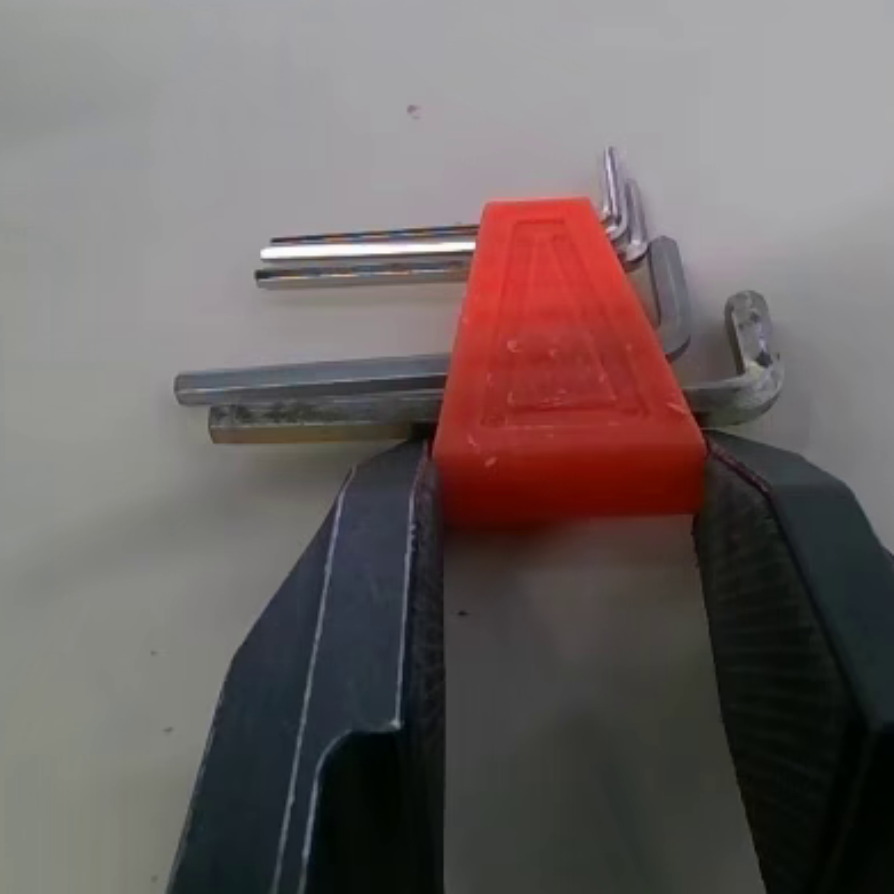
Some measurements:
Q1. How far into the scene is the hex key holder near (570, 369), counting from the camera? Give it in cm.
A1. About 9.8 cm

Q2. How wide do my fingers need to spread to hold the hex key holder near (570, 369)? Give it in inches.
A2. About 0.9 in

